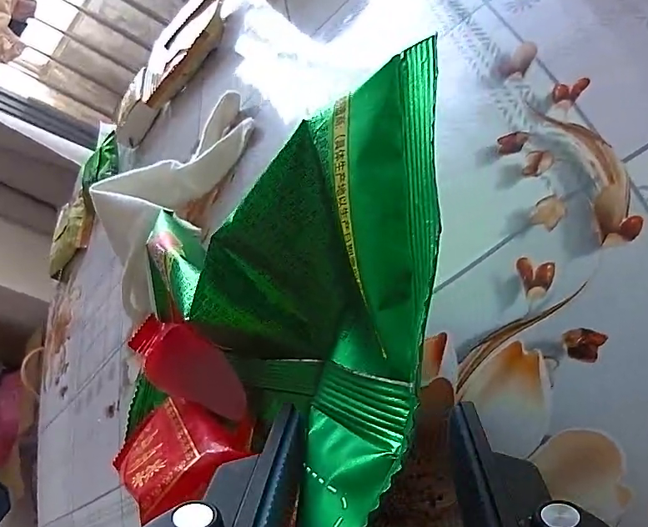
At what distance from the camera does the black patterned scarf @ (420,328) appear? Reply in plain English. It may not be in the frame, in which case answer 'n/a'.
n/a
What's the camera's distance to the green foil bag @ (329,248)? Reply in plain English. It may not be in the frame, in which case answer 'n/a'.
In this image, the depth of the green foil bag @ (329,248) is roughly 11.5 cm.
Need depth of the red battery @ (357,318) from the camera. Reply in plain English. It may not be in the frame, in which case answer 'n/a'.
n/a
Which is nearer to us in this shot, the spot at (150,37) or the spot at (382,223)? Reply in plain English.
Checking the spot at (150,37) against the spot at (382,223), the one with less depth is the spot at (382,223).
